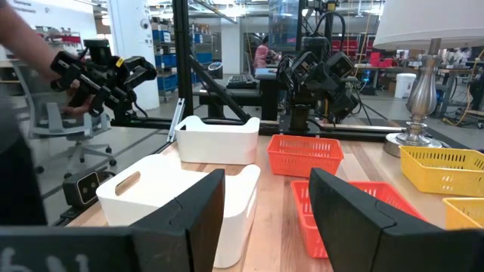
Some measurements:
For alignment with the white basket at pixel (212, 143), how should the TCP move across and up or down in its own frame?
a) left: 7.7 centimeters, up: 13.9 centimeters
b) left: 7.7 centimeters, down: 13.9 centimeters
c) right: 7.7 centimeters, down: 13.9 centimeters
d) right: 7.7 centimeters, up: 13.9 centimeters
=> b
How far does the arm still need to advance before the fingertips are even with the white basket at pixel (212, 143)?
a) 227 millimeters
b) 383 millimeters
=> b
